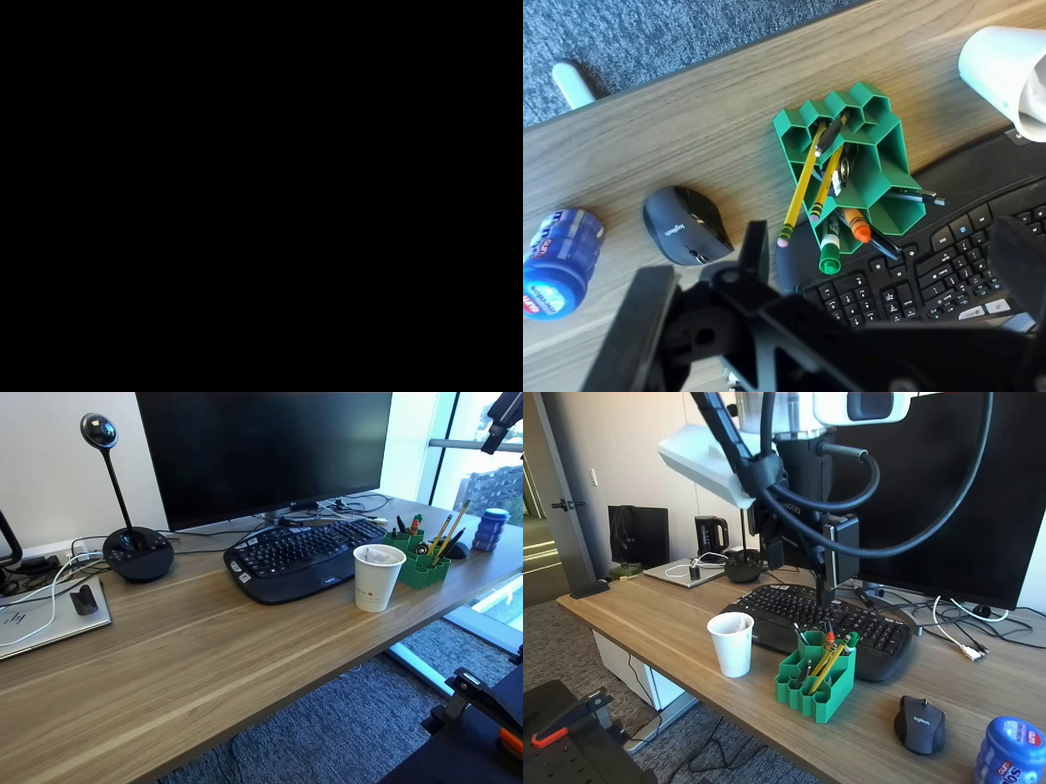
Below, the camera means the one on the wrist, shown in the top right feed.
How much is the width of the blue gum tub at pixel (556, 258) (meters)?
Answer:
about 0.058 m
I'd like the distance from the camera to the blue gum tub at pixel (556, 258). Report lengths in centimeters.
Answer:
about 33.4 cm
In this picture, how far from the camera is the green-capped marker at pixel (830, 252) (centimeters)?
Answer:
about 35.1 cm
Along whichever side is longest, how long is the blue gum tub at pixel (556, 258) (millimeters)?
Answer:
about 106 mm
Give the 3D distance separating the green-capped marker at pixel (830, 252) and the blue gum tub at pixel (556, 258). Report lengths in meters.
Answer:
about 0.226 m
